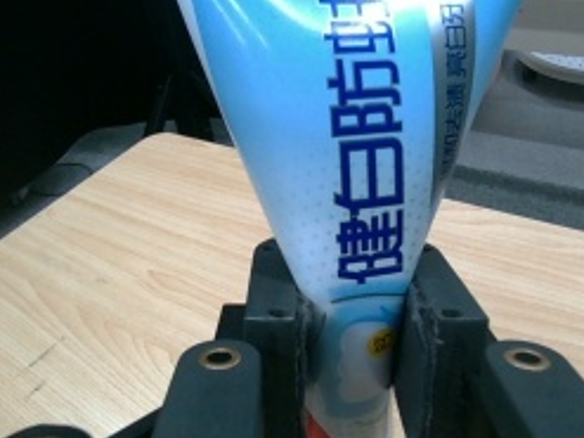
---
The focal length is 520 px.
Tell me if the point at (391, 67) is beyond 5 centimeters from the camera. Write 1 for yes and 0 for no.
1
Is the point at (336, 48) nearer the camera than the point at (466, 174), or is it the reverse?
point at (336, 48)
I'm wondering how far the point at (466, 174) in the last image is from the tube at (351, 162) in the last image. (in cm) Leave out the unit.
148.0
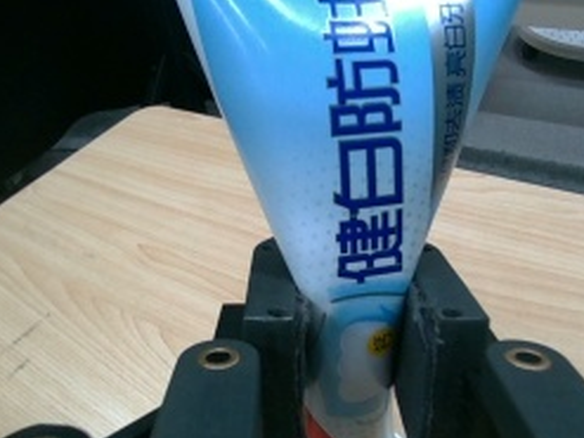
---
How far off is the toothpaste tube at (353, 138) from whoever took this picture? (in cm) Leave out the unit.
7.0
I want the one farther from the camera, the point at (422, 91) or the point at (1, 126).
point at (1, 126)
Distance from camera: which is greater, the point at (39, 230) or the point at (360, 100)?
point at (39, 230)
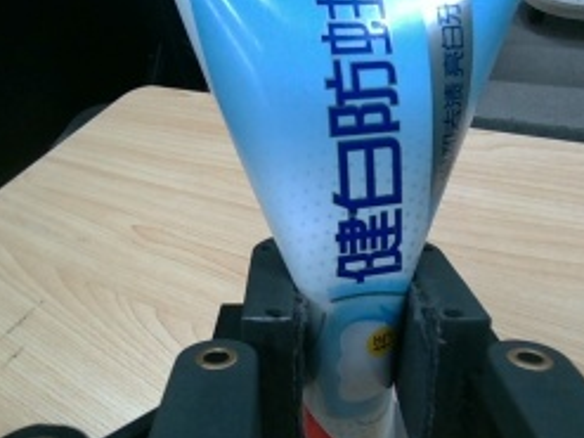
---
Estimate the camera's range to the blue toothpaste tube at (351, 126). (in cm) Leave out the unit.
7.0
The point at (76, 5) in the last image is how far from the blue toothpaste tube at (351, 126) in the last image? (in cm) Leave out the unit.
146.2
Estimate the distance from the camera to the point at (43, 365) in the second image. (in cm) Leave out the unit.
31.4
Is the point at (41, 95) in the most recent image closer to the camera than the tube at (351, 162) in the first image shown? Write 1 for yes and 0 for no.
0
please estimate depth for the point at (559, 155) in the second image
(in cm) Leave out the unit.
138.2
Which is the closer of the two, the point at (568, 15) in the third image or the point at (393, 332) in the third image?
point at (393, 332) in the third image
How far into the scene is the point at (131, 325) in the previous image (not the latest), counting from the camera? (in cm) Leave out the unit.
33.2
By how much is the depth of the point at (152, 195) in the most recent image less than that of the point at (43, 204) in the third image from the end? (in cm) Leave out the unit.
114.7
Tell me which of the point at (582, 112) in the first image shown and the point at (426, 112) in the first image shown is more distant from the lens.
point at (582, 112) in the first image shown
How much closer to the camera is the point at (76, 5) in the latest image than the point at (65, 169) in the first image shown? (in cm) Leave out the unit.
27.3
